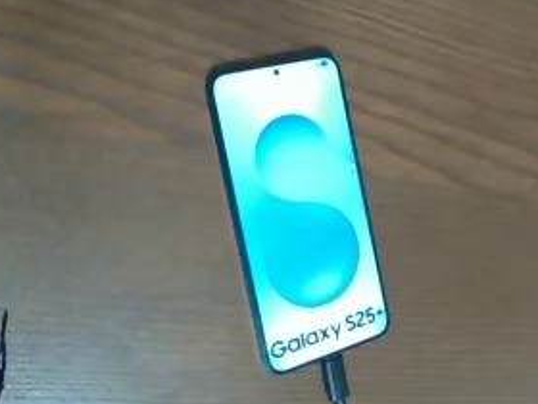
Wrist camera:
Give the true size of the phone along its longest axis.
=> around 15.9 centimeters
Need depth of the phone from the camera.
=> around 32.2 centimeters
